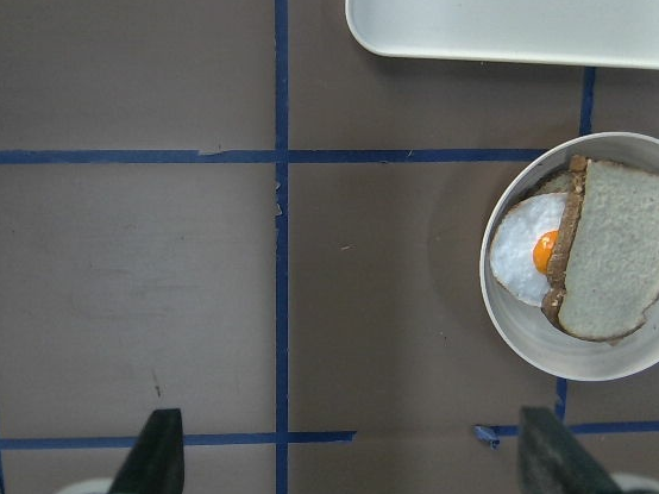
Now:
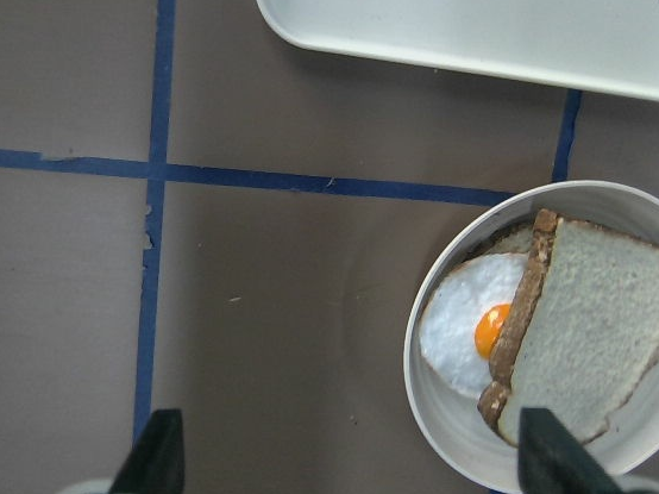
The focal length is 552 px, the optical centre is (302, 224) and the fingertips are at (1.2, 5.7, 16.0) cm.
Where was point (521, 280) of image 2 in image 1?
[564, 210]
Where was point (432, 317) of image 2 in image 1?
[498, 245]
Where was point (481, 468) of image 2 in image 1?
[547, 362]
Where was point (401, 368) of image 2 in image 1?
[479, 289]
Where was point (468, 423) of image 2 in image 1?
[533, 330]
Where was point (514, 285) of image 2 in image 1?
[559, 216]
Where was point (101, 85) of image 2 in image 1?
[238, 97]
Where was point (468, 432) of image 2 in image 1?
[534, 337]
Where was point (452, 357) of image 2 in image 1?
[517, 275]
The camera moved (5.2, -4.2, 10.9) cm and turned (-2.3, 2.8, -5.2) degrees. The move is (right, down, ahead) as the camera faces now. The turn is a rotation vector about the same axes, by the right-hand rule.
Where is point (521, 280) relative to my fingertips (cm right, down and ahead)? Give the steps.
In image 1: (564, 210)
Lens distortion: small
Corrected for the turn = (564, 210) rotated by (2.3, -2.8, 5.2) degrees = (533, 210)
Parallax in y = 210 − 280 = -70 px
Pixels from centre = 210 − 224 = -14 px
Depth = (focal length × move down − pixels from centre × move ahead) ÷ parallax = (552 × (-4.2) − (-14) × 10.9) ÷ (-70) = (-2318.4 − (-152.6)) ÷ (-70) = -2165.8 ÷ (-70) = 30.9 cm
Right of the camera = (x − centre x) × depth ÷ focal length = (521 − 302) × 30.9 ÷ 552 = 12.3 cm
Down from the camera = (y − centre y) × depth ÷ focal length = (280 − 224) × 30.9 ÷ 552 = 3.1 cm
From the fingertips = (right, down, depth) − fingertips = (12.3, 3.1, 30.9) − (1.2, 5.7, 16.0) = (11.1, -2.6, 14.9) cm
If I closed now, would that point be between the fingertips? no
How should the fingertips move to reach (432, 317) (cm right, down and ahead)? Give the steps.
In image 1: (498, 245)
Lens distortion: small
Corrected for the turn = (498, 245) rotated by (2.3, -2.8, 5.2) degrees = (466, 239)
Parallax in y = 239 − 317 = -78 px
Pixels from centre = 239 − 224 = 15 px
Depth = (focal length × move down − pixels from centre × move ahead) ÷ parallax = (552 × (-4.2) − 15 × 10.9) ÷ (-78) = (-2318.4 − 163.5) ÷ (-78) = -2481.9 ÷ (-78) = 31.8 cm
Right of the camera = (x − centre x) × depth ÷ focal length = (432 − 302) × 31.8 ÷ 552 = 7.5 cm
Down from the camera = (y − centre y) × depth ÷ focal length = (317 − 224) × 31.8 ÷ 552 = 5.4 cm
From the fingertips = (right, down, depth) − fingertips = (7.5, 5.4, 31.8) − (1.2, 5.7, 16.0) = (6.3, -0.3, 15.8) cm
If I closed now, would that point be between the fingertips? no
